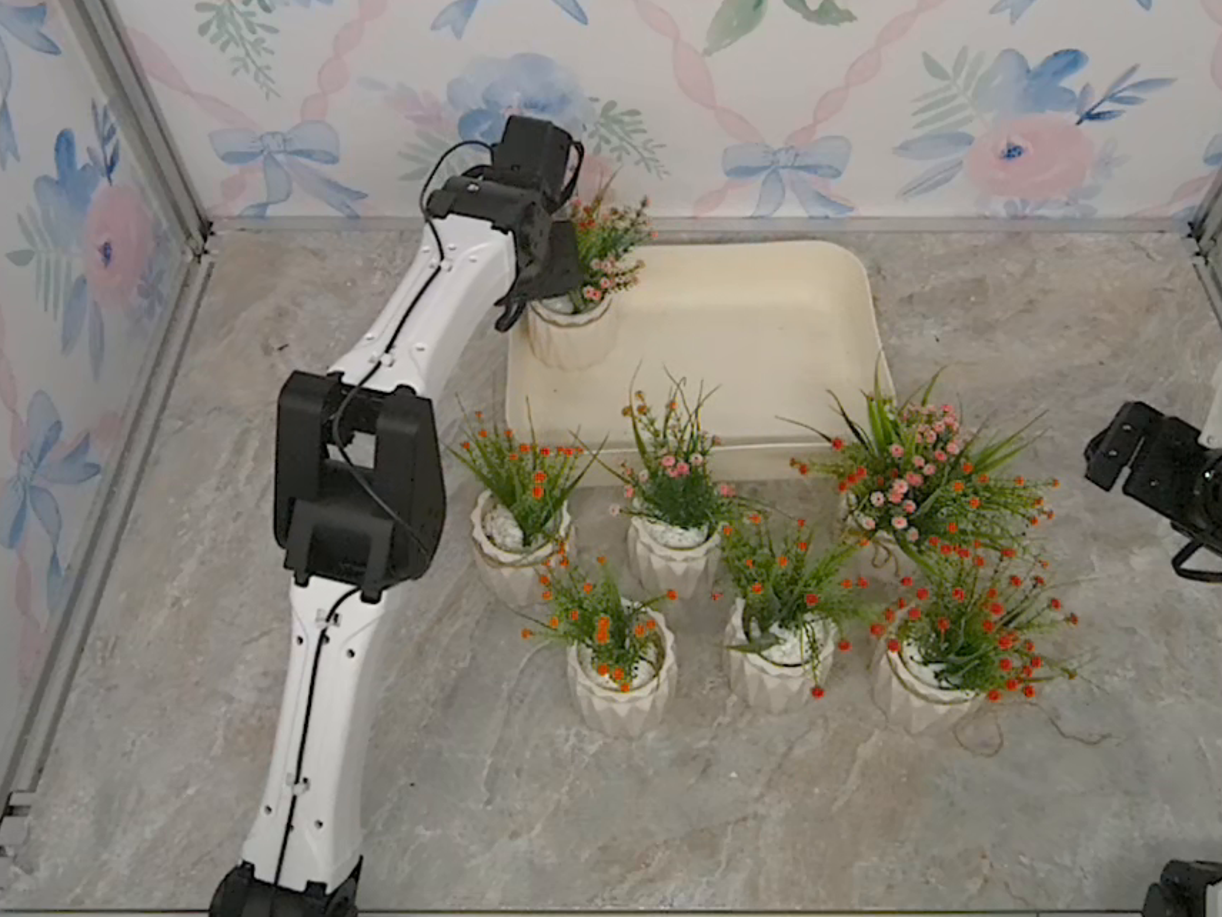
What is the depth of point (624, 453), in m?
0.900
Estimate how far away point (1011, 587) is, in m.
0.788
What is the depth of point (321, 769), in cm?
65.6
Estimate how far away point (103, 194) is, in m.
1.091
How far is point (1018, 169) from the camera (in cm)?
121.2
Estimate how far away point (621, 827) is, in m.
0.826
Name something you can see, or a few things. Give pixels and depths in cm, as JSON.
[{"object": "red gypsophila pot", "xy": [971, 624], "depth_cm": 77.5}, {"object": "large pink gypsophila pot", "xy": [911, 476], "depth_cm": 85.1}, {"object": "pink gypsophila pot", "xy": [671, 494], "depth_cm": 88.4}]
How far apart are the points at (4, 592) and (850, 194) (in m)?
0.941
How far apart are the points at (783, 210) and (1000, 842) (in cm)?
70.7
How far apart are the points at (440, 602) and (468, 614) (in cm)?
2.9
